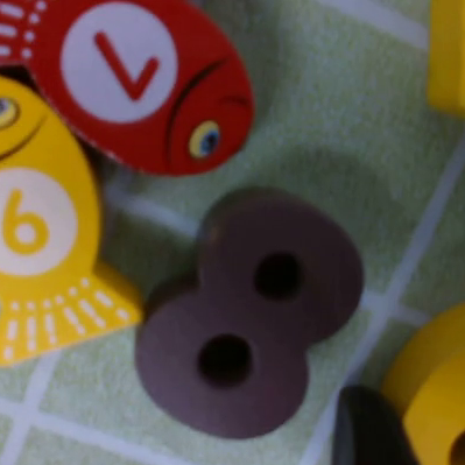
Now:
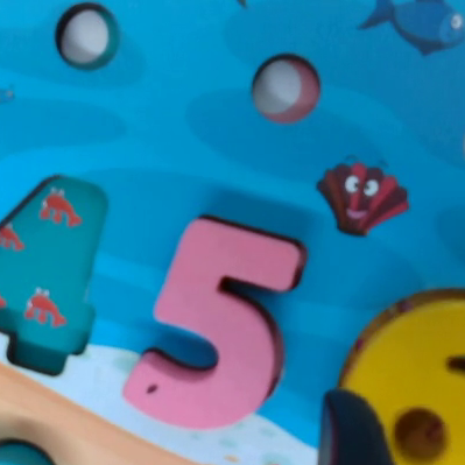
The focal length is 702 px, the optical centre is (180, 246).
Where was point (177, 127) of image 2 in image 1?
out of view
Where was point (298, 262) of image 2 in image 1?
out of view
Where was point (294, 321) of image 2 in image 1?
out of view
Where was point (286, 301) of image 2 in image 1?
out of view
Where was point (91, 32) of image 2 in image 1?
out of view
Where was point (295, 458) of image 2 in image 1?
out of view
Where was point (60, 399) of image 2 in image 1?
out of view
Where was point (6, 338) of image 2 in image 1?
out of view
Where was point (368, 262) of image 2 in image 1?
out of view
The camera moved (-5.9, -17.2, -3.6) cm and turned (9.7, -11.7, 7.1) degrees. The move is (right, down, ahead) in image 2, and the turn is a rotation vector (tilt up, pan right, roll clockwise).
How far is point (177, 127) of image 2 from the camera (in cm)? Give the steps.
In image 1: out of view, so can't triangulate
Estimated depth ~ 13.4 cm
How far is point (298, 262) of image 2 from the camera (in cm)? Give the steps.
In image 1: out of view, so can't triangulate
Estimated depth ~ 12.9 cm
